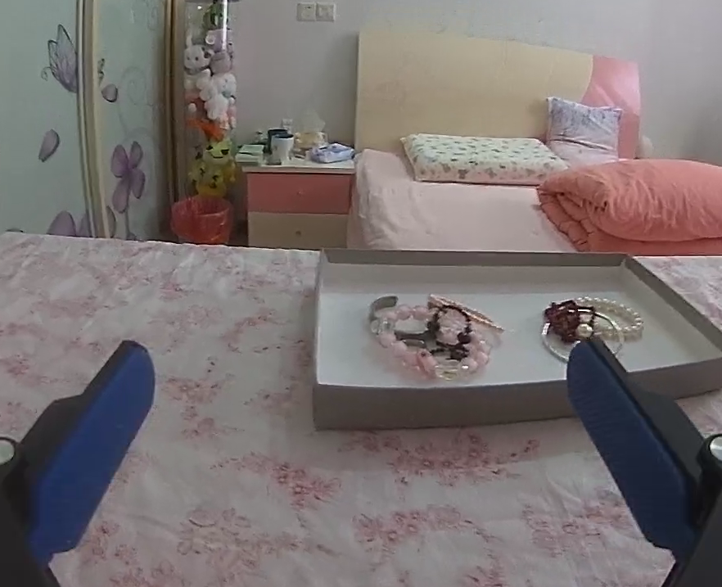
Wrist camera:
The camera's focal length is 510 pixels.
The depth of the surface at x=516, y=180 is 190 cm.
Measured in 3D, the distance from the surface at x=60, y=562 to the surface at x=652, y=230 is 141 cm.
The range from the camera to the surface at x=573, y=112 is 212 cm.
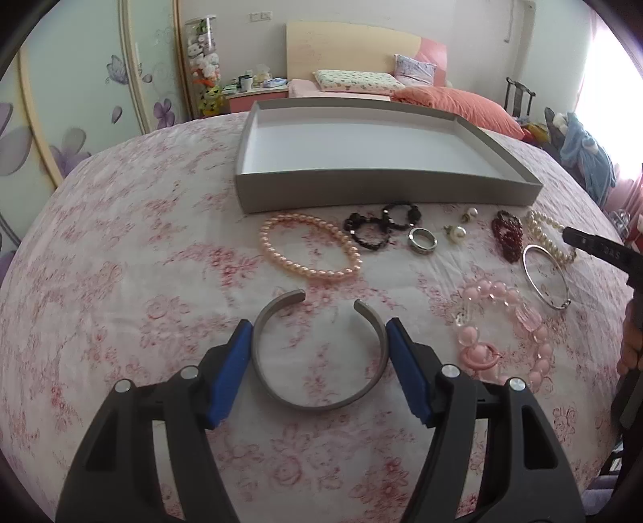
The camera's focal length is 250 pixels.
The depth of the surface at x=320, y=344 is 12 cm.
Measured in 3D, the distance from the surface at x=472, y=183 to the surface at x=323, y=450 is 22 cm.
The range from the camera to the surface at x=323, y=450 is 9 cm.
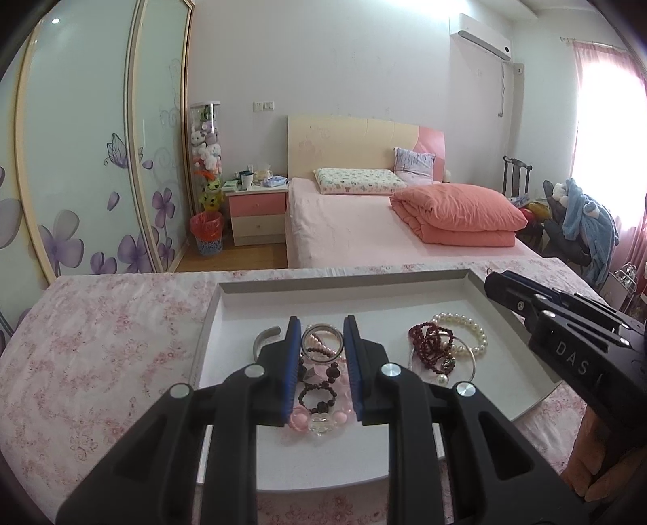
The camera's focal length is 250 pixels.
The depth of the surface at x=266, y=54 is 146 cm.
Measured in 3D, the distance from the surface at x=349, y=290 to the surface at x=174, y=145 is 193 cm.
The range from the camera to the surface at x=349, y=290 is 28 cm.
